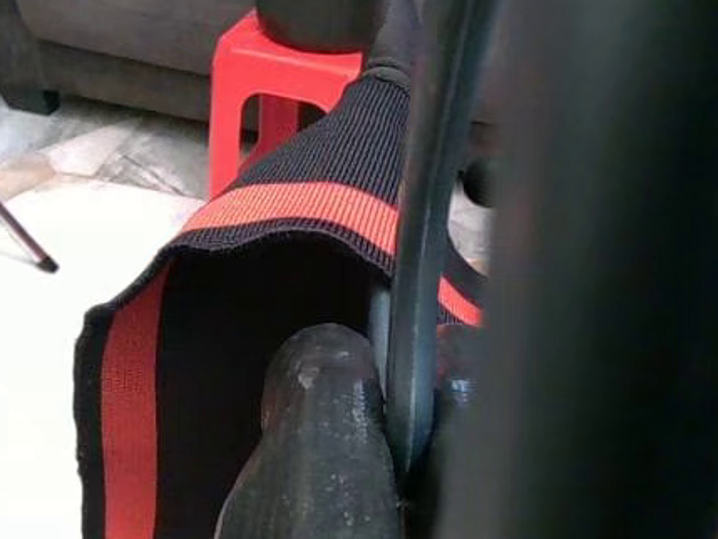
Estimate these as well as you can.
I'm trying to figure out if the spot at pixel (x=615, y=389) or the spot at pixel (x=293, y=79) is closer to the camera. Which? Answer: The spot at pixel (x=615, y=389).
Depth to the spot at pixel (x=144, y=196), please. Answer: 135.2 cm.
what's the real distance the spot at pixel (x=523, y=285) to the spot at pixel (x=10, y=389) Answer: 108.4 cm.
